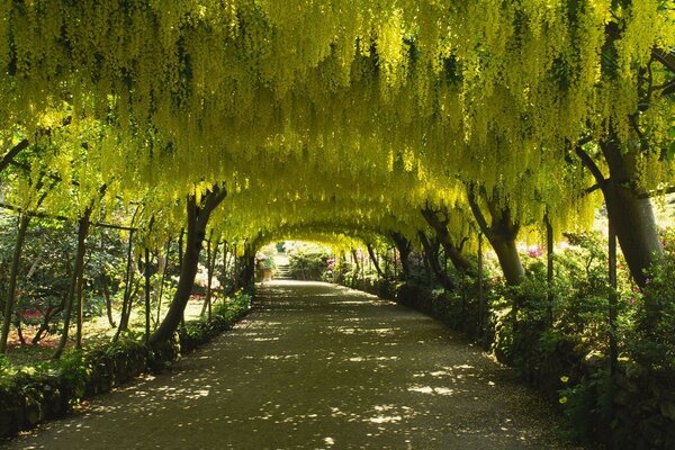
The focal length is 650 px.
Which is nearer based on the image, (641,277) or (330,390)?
(641,277)

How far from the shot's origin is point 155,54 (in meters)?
3.26

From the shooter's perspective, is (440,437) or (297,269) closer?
(440,437)

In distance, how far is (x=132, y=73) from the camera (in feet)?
11.6

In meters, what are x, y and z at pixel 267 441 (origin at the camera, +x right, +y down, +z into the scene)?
(-0.49, 1.50, 4.48)

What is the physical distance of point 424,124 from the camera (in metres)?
5.06

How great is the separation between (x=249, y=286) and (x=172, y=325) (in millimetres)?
14442

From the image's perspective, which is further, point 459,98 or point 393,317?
point 393,317

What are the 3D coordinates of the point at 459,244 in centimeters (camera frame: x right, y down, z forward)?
(247, 40, 1306)

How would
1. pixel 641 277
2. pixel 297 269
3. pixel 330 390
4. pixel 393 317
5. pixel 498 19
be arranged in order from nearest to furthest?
pixel 498 19
pixel 641 277
pixel 330 390
pixel 393 317
pixel 297 269

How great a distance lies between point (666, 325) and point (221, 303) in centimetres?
1222

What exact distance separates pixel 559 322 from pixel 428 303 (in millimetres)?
9849

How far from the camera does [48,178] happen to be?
235 inches

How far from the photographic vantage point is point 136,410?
18.2 feet

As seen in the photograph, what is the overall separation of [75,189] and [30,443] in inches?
110

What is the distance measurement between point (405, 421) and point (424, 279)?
14.2 m

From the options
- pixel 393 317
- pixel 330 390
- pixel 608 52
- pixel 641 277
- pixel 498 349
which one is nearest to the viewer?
pixel 608 52

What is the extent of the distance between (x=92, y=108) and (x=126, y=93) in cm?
56

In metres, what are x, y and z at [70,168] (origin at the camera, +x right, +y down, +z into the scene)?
(-2.33, -0.49, 5.62)

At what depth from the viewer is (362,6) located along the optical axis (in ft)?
9.55

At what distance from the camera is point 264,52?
3.25m

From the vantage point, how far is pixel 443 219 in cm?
1254

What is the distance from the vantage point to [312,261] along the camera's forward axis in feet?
165
